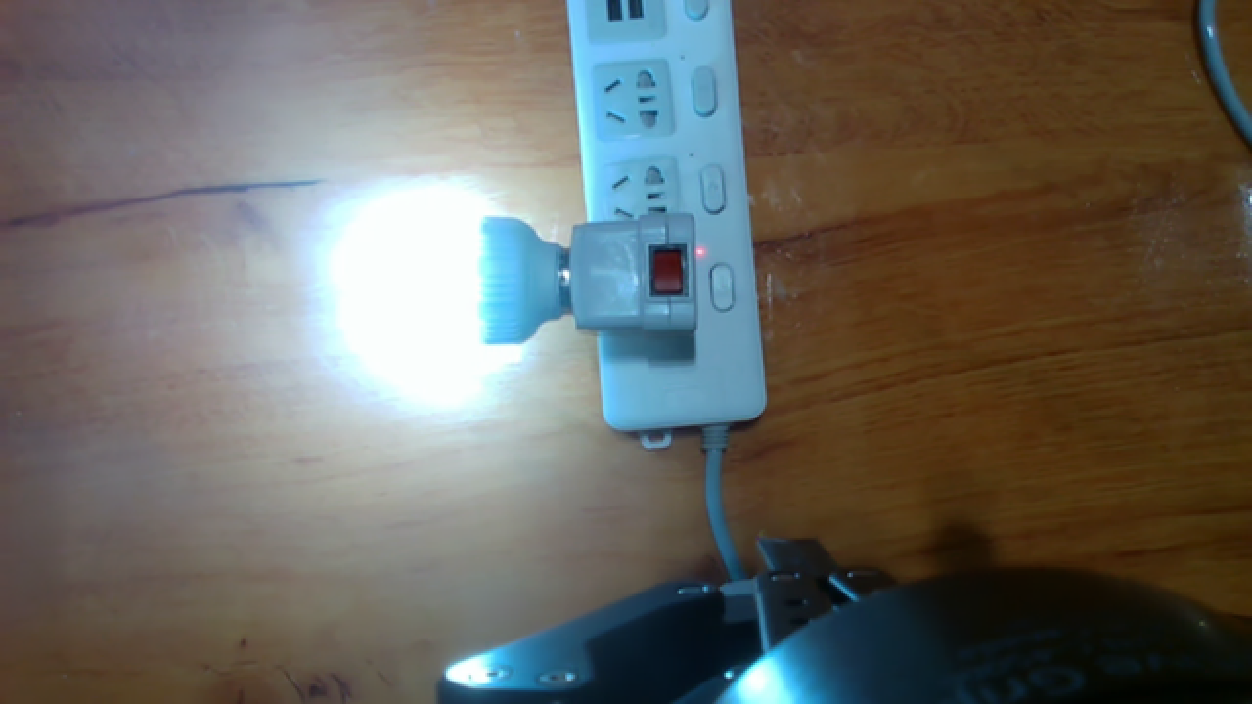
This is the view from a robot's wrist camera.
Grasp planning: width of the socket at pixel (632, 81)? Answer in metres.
~0.033 metres.

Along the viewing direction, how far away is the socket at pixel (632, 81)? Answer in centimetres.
~37.8 centimetres.

